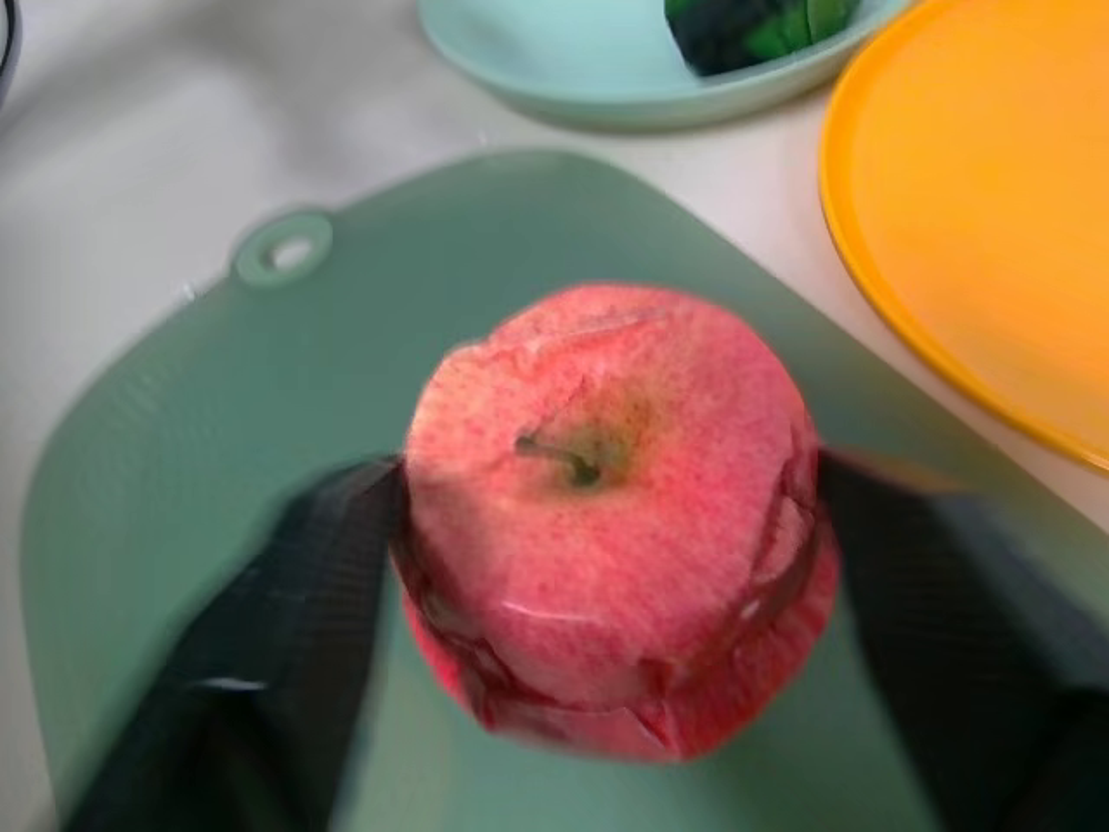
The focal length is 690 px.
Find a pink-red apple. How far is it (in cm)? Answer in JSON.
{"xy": [617, 562], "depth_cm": 8.6}
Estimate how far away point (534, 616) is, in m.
0.084
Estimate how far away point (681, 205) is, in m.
0.213
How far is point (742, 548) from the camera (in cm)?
8.7
